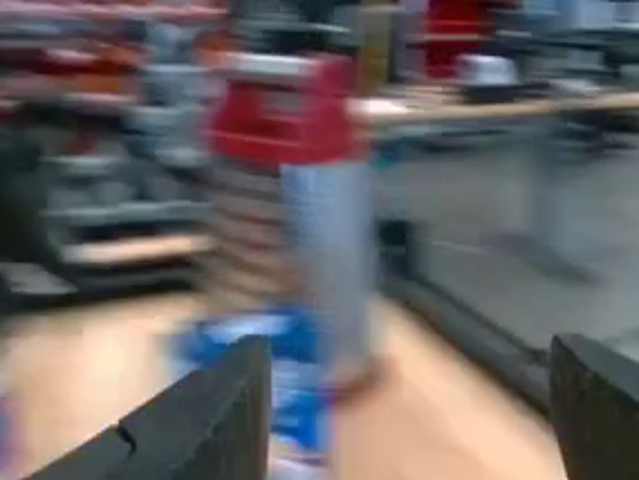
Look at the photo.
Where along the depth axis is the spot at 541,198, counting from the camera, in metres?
3.26 metres
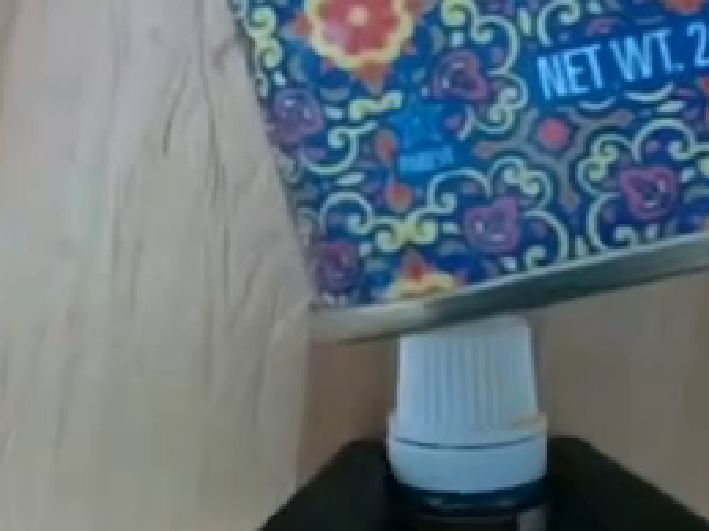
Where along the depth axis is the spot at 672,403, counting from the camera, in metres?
0.10 metres
